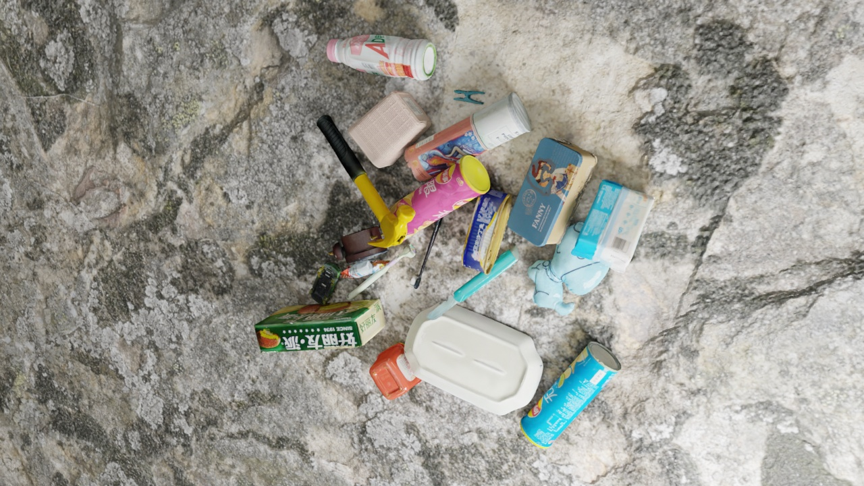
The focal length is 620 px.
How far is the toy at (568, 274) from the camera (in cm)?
106.4
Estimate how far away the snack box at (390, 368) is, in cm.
122.4
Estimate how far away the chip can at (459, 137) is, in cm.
106.5
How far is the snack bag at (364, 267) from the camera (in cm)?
120.3
